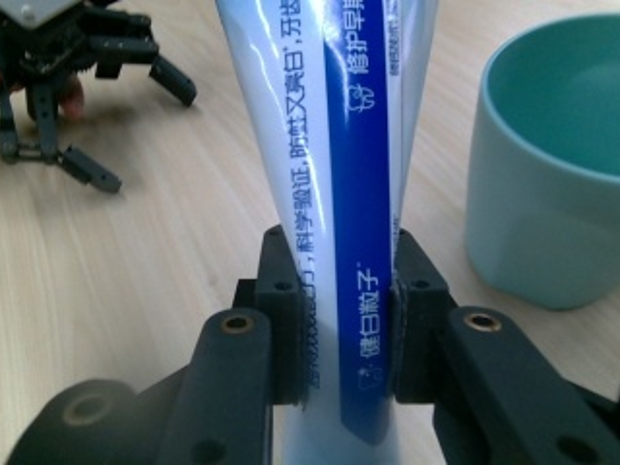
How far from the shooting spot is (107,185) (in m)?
0.279

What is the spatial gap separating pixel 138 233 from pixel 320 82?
231 mm

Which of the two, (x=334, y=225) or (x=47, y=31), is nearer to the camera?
(x=334, y=225)

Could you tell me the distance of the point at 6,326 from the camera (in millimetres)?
245

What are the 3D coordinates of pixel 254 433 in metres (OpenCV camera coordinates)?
(-0.006, 0.023, 0.048)

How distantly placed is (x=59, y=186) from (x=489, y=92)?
30.0cm

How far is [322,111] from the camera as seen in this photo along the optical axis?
0.075 meters

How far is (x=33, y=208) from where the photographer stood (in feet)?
0.994

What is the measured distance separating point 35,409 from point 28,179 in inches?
7.53

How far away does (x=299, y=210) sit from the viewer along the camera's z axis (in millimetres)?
82

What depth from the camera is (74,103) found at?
322mm

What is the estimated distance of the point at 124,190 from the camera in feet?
0.977

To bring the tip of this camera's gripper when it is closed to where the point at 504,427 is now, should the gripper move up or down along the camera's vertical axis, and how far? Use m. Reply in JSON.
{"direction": "down", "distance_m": 0.017}

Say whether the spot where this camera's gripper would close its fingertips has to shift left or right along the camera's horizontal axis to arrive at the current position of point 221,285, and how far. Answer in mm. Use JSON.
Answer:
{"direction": "left", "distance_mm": 55}

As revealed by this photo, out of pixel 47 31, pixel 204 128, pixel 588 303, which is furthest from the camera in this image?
pixel 204 128

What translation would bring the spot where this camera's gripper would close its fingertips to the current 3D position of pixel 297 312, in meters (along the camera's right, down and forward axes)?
(-0.007, 0.009, -0.034)

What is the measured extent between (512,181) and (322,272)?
97 mm

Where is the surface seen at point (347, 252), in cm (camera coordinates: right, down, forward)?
(0.7, 0.4, 8.1)

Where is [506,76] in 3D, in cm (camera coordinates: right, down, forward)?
(7.7, -6.1, 16.7)

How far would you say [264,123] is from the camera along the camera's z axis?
0.081 meters

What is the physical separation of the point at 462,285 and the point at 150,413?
189 millimetres

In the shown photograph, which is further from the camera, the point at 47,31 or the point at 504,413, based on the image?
the point at 47,31

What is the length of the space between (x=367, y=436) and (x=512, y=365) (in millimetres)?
41

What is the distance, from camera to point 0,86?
26.0cm

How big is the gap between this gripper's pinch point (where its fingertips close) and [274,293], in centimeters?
3.8

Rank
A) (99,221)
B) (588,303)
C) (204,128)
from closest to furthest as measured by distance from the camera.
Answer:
(588,303) < (99,221) < (204,128)
